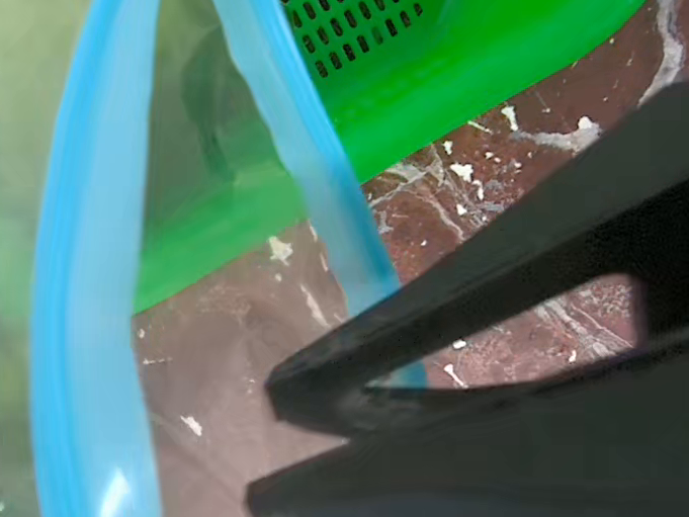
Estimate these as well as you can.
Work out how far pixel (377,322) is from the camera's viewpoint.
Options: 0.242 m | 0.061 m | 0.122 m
0.122 m
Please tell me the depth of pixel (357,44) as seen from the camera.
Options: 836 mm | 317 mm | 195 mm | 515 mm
317 mm
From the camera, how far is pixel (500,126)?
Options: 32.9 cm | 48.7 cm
32.9 cm
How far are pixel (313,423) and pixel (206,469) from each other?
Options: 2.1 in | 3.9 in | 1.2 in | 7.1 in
7.1 in
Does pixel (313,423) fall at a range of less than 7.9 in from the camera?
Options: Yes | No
Yes
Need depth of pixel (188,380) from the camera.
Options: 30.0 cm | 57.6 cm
30.0 cm
